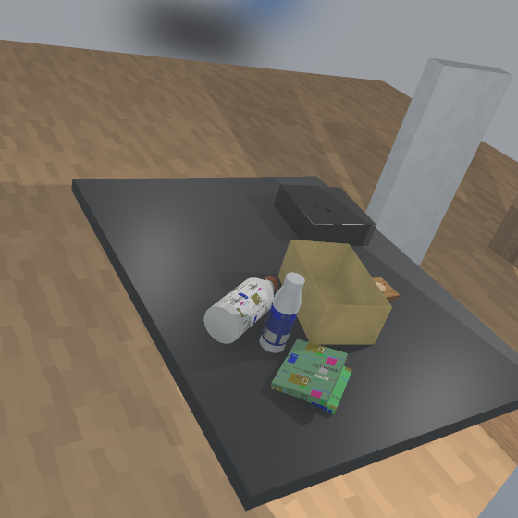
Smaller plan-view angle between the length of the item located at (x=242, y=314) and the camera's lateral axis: 60 degrees
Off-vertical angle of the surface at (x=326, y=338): 0 degrees
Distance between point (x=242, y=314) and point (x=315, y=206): 47 cm
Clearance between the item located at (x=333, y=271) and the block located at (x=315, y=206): 11 cm
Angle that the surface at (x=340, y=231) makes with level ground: 90 degrees
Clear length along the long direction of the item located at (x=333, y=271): 19 cm
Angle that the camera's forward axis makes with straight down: 58 degrees
